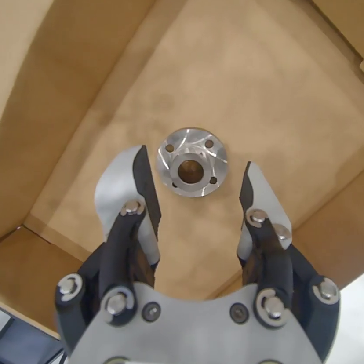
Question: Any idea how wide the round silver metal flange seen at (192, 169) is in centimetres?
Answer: approximately 5.3 cm

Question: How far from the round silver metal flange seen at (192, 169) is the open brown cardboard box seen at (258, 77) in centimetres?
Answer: approximately 8.0 cm

